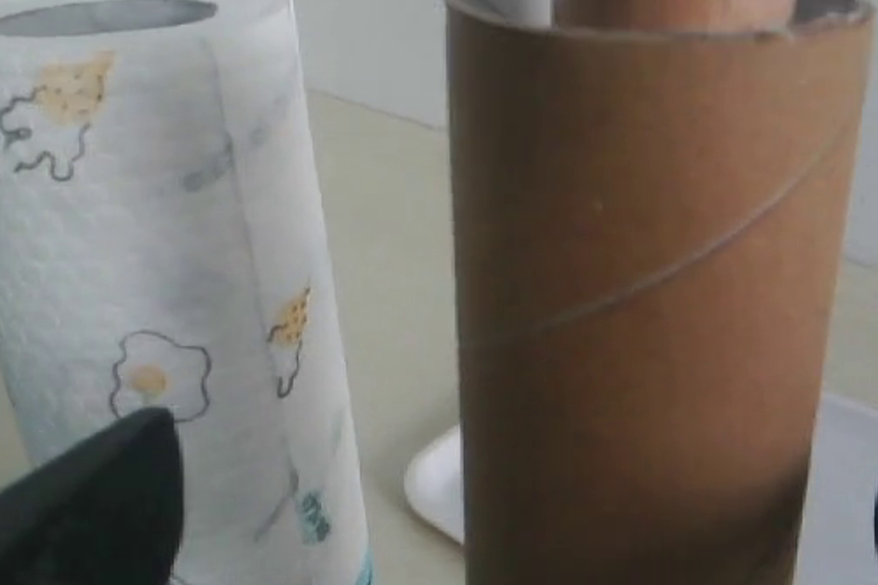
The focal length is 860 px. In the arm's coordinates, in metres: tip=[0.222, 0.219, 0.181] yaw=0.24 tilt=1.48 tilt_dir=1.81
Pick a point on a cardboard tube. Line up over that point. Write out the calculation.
Cardboard tube: pixel (654, 181)
Going straight down, the gripper lands at: (539, 472)
Error right in the image ≈ 0.012 m
Error up in the image ≈ -0.015 m, after correcting for the viewing angle (in raw pixels, the point is above the landing spot)
Image right, in the arm's axes = (cos(yaw), sin(yaw)) = (cos(0.24), sin(0.24)) = (0.971, 0.238)
Image up, in the arm's axes = (-sin(yaw), cos(yaw)) = (-0.238, 0.971)
Move = error right × image right + error up × image up = 0.012 × (0.971, 0.238) + (-0.015) × (-0.238, 0.971) = (0.015, -0.012) m
Target = tip + move = (0.222, 0.219) + (0.015, -0.012) = (0.237, 0.207) m
Distance to move = √(0.015² + (-0.012)²) = 0.019 m
Lined up to begin with (within 0.02 m)? 0.019 < 0.02, so yes
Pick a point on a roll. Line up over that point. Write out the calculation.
Roll: pixel (157, 264)
Going straight down, the gripper lands at: (539, 472)
Error right in the image ≈ -0.081 m
Error up in the image ≈ 0.071 m
Image right, in the arm's axes = (cos(yaw), sin(yaw)) = (cos(0.24), sin(0.24)) = (0.971, 0.238)
Image up, in the arm's axes = (-sin(yaw), cos(yaw)) = (-0.238, 0.971)
Move = error right × image right + error up × image up = -0.081 × (0.971, 0.238) + 0.071 × (-0.238, 0.971) = (-0.096, 0.050) m
Target = tip + move = (0.222, 0.219) + (-0.096, 0.050) = (0.126, 0.269) m
Distance to move = √((-0.096)² + 0.050²) = 0.108 m
Lined up to begin with (within 0.02 m)? 0.108 ≥ 0.02, so no
